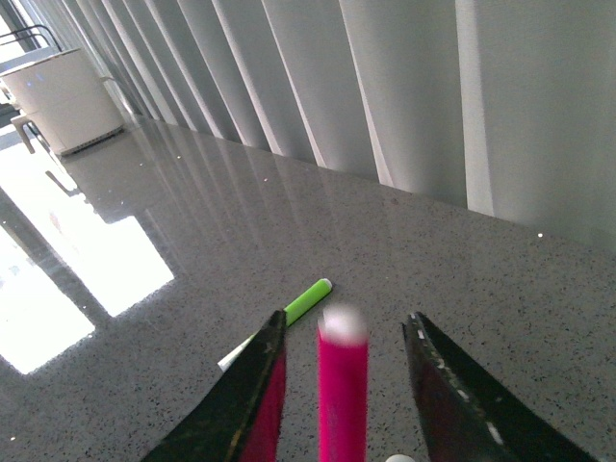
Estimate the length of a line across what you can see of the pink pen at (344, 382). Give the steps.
True size ≈ 1.4 cm
Edges: (318, 382), (367, 382)
Apparent size = 367 − 318 = 49 px
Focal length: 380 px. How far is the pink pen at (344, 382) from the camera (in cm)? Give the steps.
Depth = focal length × true size ÷ apparent size = 380 × 1.4 ÷ 49 = 10.9 cm
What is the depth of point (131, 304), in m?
0.470
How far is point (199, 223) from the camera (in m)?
0.600
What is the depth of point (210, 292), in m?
0.447
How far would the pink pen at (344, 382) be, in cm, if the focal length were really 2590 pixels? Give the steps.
Depth = focal length × true size ÷ apparent size = 2590 × 1.4 ÷ 49 = 74.0 cm
